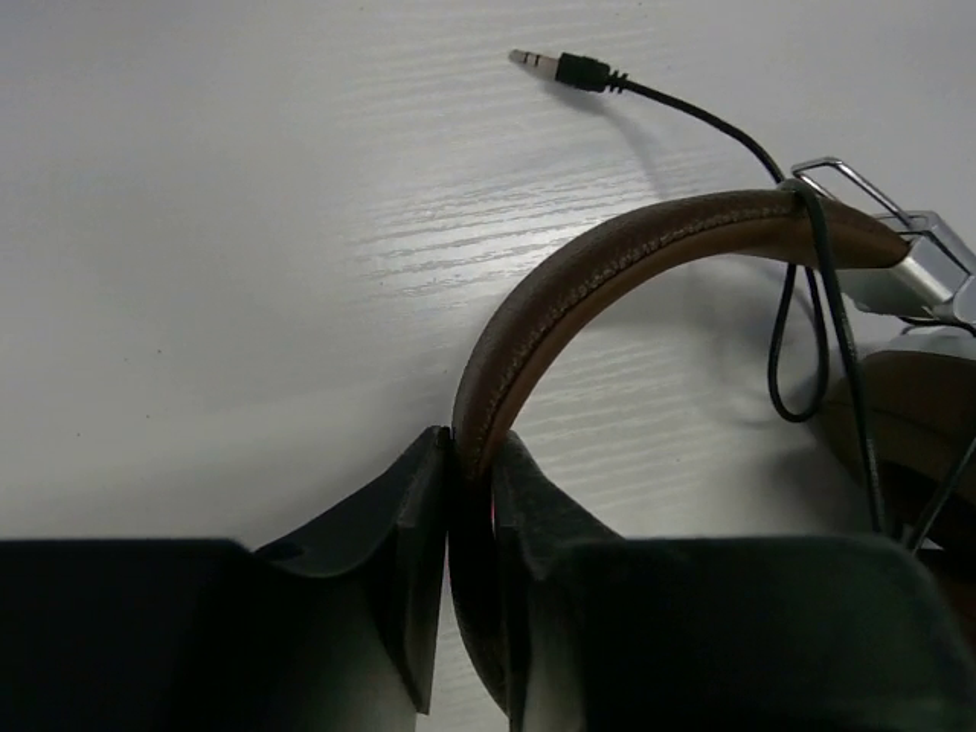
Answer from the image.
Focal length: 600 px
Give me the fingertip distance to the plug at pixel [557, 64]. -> 11.1 cm
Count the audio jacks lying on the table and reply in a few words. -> One audio jack
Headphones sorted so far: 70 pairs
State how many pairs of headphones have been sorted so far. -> So far, 70 pairs of headphones have been sorted.
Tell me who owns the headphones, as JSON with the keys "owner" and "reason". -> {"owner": null, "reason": "The photo can't show who owns the headphones."}
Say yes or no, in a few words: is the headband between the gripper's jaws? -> Yes, it is.
